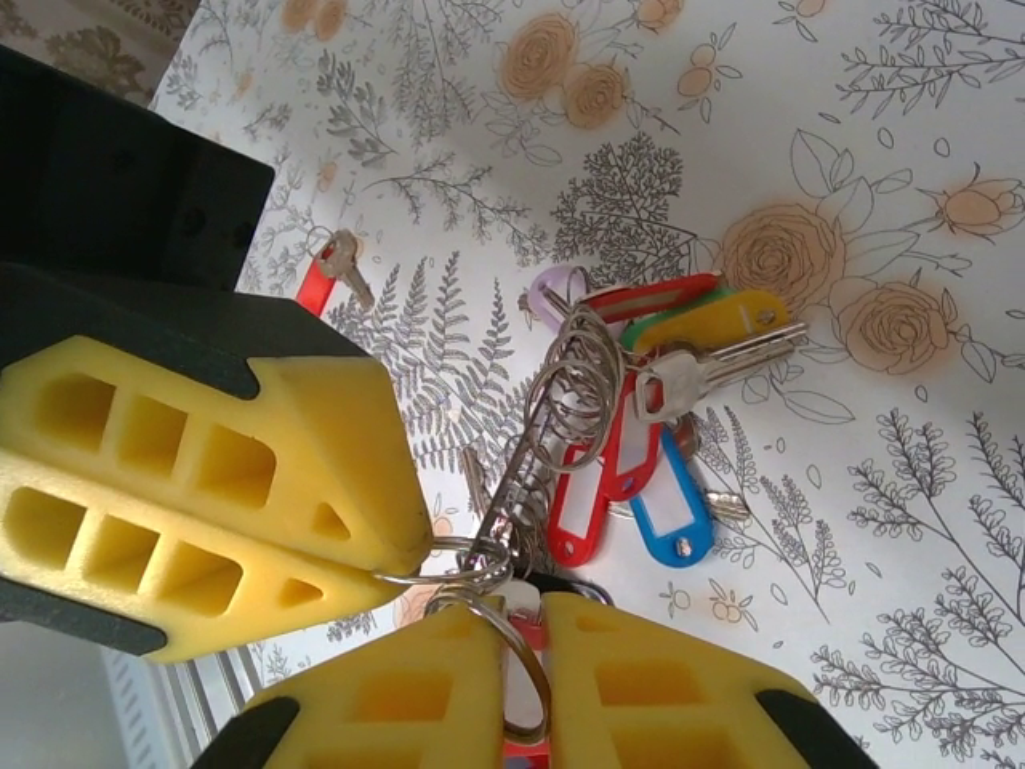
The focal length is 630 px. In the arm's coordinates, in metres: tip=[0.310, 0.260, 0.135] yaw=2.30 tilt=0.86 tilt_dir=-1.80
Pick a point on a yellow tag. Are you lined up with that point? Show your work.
Yellow tag: pixel (705, 319)
Where the gripper would land if lowered straight down: (744, 570)
Offset right in the image ≈ 0.002 m
Offset up in the image ≈ 0.074 m
Image right, in the arm's axes = (cos(yaw), sin(yaw)) = (cos(2.30), sin(2.30)) = (-0.666, 0.746)
Image up, in the arm's axes = (-sin(yaw), cos(yaw)) = (-0.746, -0.666)
Move = offset right * image right + offset up * image up = 0.002 * (-0.666, 0.746) + 0.074 * (-0.746, -0.666) = (-0.057, -0.048) m
Target = tip + move = (0.310, 0.260) + (-0.057, -0.048) = (0.253, 0.212) m
Length of the move = sqrt((-0.057)^2 + (-0.048)^2) = 0.075 m
Lined up (within 0.02 m)? 0.075 >= 0.02, so no
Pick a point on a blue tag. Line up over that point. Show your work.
Blue tag: pixel (665, 516)
Where the gripper would land if lowered straight down: (744, 570)
Offset right in the image ≈ -0.022 m
Offset up in the image ≈ 0.017 m
Image right, in the arm's axes = (cos(yaw), sin(yaw)) = (cos(2.30), sin(2.30)) = (-0.666, 0.746)
Image up, in the arm's axes = (-sin(yaw), cos(yaw)) = (-0.746, -0.666)
Move = offset right * image right + offset up * image up = -0.022 * (-0.666, 0.746) + 0.017 * (-0.746, -0.666) = (0.002, -0.028) m
Target = tip + move = (0.310, 0.260) + (0.002, -0.028) = (0.312, 0.232) m
Length of the move = sqrt(0.002^2 + (-0.028)^2) = 0.028 m
Already lined up (within 0.02 m)? 0.028 >= 0.02, so no
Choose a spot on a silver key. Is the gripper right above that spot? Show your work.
Silver key: pixel (715, 370)
Where the gripper would land if lowered straight down: (744, 570)
Offset right in the image ≈ 0.002 m
Offset up in the image ≈ 0.060 m
Image right, in the arm's axes = (cos(yaw), sin(yaw)) = (cos(2.30), sin(2.30)) = (-0.666, 0.746)
Image up, in the arm's axes = (-sin(yaw), cos(yaw)) = (-0.746, -0.666)
Move = offset right * image right + offset up * image up = 0.002 * (-0.666, 0.746) + 0.060 * (-0.746, -0.666) = (-0.046, -0.038) m
Target = tip + move = (0.310, 0.260) + (-0.046, -0.038) = (0.264, 0.222) m
Length of the move = sqrt((-0.046)^2 + (-0.038)^2) = 0.060 m
Lined up (within 0.02 m)? 0.060 >= 0.02, so no
